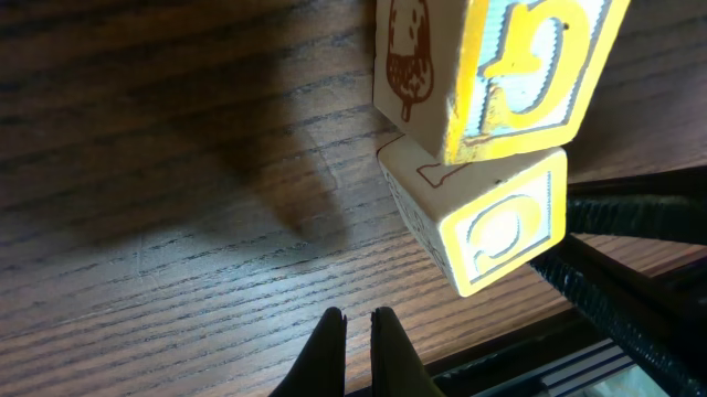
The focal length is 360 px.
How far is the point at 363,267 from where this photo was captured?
115mm

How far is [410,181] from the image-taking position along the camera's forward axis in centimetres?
7.8

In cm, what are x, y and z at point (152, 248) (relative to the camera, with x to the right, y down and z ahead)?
(-4.8, 1.2, 8.5)

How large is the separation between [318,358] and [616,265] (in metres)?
0.09

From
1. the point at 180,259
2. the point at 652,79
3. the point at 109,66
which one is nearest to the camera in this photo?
the point at 109,66

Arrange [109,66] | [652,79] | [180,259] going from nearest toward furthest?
[109,66]
[180,259]
[652,79]

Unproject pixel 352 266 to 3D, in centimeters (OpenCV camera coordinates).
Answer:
(0.0, 2.1, 11.3)

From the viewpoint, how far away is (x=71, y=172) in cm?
7.0

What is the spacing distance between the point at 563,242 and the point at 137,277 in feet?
0.38

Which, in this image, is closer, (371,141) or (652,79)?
(371,141)

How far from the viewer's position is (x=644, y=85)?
0.11 m

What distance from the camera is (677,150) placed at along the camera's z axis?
0.14 m

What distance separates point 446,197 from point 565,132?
2.5 cm

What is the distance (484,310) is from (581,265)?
69 millimetres

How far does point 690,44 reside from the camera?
4.31 inches

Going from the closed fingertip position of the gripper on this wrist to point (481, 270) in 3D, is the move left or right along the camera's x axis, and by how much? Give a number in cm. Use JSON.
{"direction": "right", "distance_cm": 2.9}

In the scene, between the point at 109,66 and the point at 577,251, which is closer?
the point at 109,66

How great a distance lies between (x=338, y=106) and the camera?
8.1 cm

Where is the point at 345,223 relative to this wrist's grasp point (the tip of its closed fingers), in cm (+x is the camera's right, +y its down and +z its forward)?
(-0.2, -2.7, 0.6)

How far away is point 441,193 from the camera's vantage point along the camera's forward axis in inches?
2.82

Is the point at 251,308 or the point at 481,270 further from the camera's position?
the point at 251,308

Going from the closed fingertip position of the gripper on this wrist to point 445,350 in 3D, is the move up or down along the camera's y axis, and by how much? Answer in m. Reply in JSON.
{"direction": "down", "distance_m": 0.037}

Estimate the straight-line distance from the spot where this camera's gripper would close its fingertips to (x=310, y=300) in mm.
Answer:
24

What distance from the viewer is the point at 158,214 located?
0.08 m

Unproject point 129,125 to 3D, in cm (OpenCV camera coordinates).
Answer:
(-4.3, -1.4, 6.9)

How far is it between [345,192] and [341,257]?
24mm

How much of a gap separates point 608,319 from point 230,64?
10.7cm
